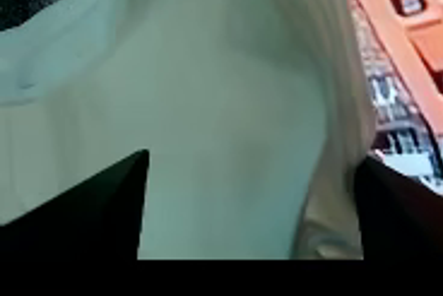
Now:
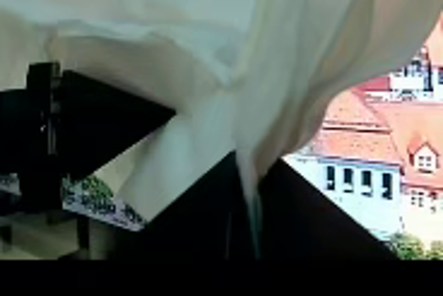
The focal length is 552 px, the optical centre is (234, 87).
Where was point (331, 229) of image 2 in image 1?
on the gripper
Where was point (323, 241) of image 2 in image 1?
on the gripper
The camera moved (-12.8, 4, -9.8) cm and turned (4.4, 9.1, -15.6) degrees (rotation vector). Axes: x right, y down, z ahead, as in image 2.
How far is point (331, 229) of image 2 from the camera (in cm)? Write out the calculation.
Same point in image 1: it moves with the camera, so can't triangulate
Estimated depth ≈ 11.4 cm
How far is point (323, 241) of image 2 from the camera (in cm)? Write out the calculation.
Same point in image 1: it moves with the camera, so can't triangulate
Estimated depth ≈ 10.8 cm
